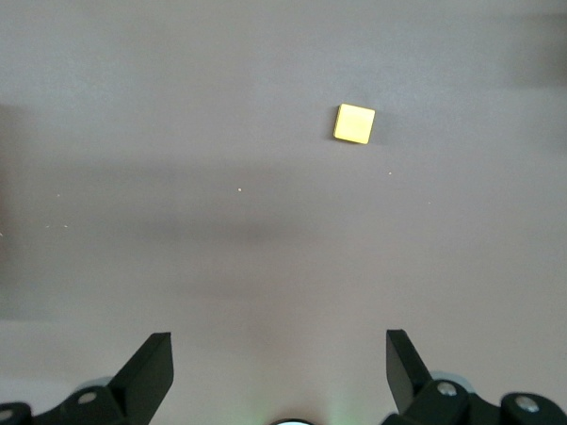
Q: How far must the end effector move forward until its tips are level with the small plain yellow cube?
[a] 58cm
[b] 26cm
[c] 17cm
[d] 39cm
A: [d]
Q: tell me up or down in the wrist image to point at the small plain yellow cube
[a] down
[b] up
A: [b]
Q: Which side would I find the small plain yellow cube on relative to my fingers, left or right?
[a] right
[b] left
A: [a]
